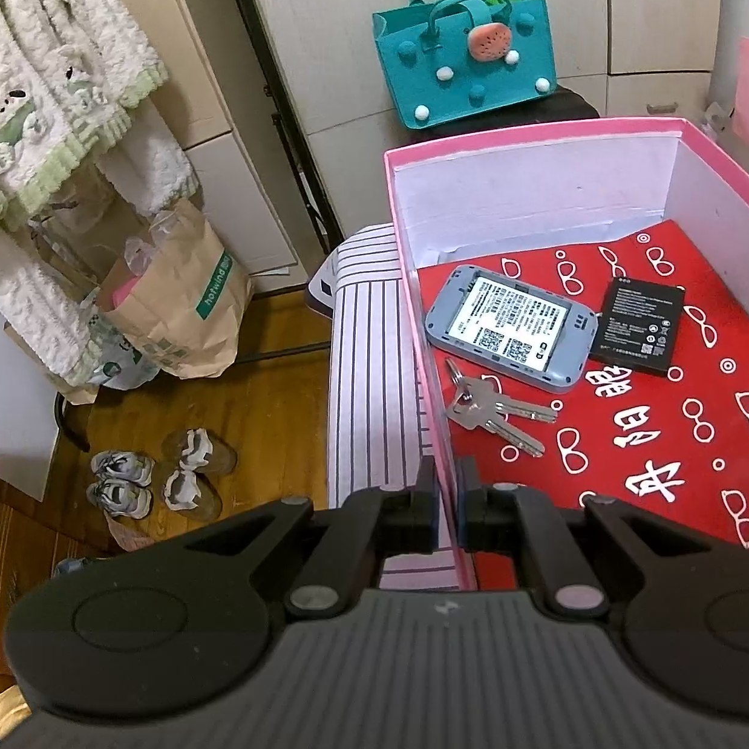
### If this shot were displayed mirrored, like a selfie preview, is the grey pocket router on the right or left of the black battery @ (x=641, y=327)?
Right

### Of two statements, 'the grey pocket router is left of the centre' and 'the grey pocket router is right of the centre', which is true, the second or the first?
The second

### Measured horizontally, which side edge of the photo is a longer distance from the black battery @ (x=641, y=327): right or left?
Left

